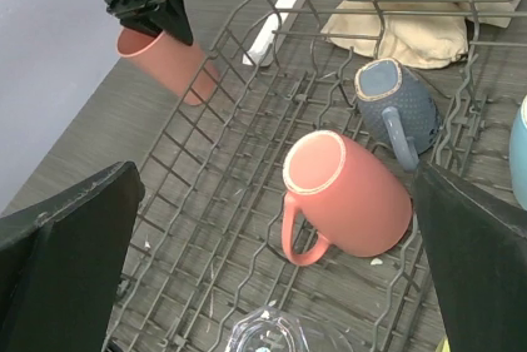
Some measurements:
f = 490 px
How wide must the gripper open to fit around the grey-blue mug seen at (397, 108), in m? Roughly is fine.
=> About 0.06 metres.
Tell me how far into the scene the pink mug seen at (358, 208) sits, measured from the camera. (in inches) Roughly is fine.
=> About 15 inches.
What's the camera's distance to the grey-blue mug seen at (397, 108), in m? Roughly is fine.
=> About 0.42 metres.
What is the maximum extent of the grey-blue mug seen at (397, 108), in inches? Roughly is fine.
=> About 4 inches.
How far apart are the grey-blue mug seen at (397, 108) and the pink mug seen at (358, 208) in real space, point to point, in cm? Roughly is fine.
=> About 10 centimetres.
